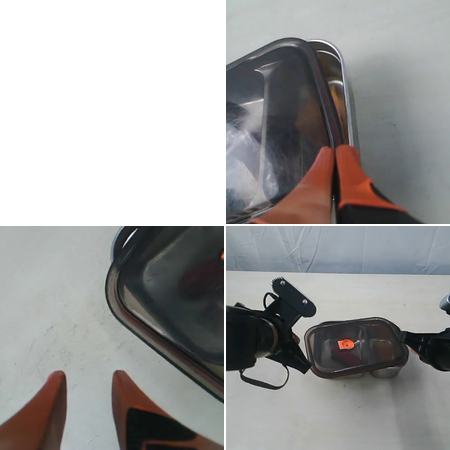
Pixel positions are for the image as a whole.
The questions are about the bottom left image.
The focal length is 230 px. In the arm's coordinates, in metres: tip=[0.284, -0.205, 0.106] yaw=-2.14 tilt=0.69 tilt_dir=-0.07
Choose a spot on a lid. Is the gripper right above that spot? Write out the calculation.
Lid: at (180, 296)
Where the gripper would land: (132, 385)
Error right in the picture ≈ 0.052 m
Error up in the picture ≈ 0.086 m
Picture right, in the arm's axes = (cos(yaw), sin(yaw)) = (cos(-2.14), sin(-2.14)) = (-0.539, -0.842)
Picture up, in the arm's axes = (-sin(yaw), cos(yaw)) = (0.842, -0.539)
Move = error right * picture right + error up * picture up = 0.052 * (-0.539, -0.842) + 0.086 * (0.842, -0.539) = (0.044, -0.090) m
Target = tip + move = (0.284, -0.205) + (0.044, -0.090) = (0.328, -0.295) m
Distance to move = sqrt(0.044^2 + (-0.090)^2) = 0.100 m
Lined up (within 0.02 m)? 0.100 >= 0.02, so no
